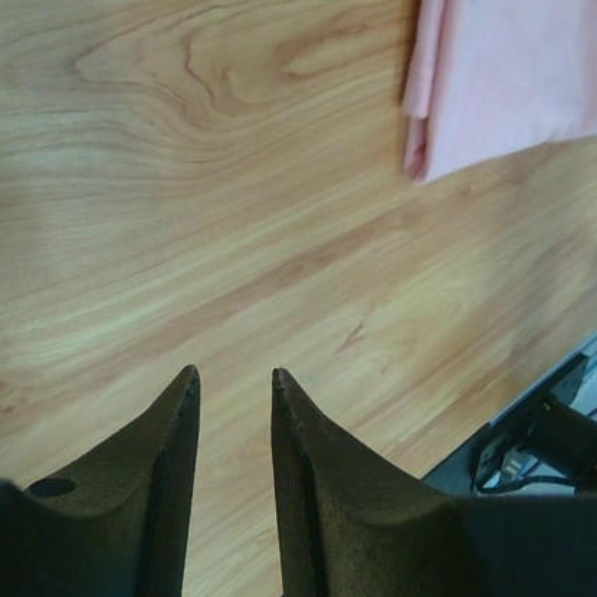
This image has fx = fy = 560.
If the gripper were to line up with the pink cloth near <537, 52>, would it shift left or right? Right
